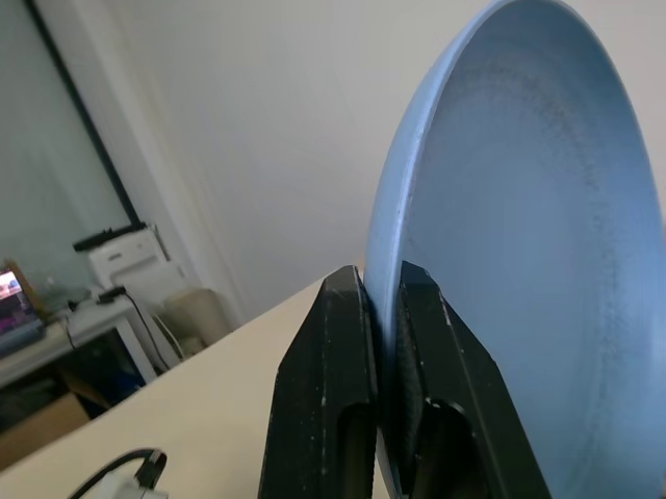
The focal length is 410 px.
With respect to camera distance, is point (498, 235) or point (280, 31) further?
point (280, 31)

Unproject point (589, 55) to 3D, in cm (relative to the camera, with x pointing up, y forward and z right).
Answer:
(7.0, 14.7, 9.5)

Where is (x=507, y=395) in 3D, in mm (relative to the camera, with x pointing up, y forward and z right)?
(-22, 62, 27)

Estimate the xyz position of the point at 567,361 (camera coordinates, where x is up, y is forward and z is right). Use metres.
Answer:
(-0.048, 0.172, 0.102)

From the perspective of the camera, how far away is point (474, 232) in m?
0.132

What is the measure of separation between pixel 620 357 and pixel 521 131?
11.6 centimetres

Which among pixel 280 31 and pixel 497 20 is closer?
pixel 497 20

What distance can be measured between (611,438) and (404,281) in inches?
6.16

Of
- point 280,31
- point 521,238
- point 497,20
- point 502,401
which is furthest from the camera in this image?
point 280,31

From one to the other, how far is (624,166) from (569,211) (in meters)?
0.033

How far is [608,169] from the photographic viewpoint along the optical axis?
0.179m

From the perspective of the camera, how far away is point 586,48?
14.5 centimetres

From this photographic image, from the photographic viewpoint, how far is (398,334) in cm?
7.1

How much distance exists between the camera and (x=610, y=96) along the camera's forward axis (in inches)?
6.40

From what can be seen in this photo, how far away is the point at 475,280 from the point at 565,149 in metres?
0.080

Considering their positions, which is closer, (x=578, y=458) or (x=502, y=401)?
(x=502, y=401)

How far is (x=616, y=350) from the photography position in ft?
0.602

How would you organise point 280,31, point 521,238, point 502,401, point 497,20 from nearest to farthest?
point 502,401, point 497,20, point 521,238, point 280,31

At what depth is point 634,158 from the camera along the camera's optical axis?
17.7 centimetres

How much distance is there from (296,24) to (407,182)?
2.783 ft

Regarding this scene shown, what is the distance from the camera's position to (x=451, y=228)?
0.405 feet

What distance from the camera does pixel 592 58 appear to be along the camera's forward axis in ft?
0.488

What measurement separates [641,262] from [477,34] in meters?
0.147
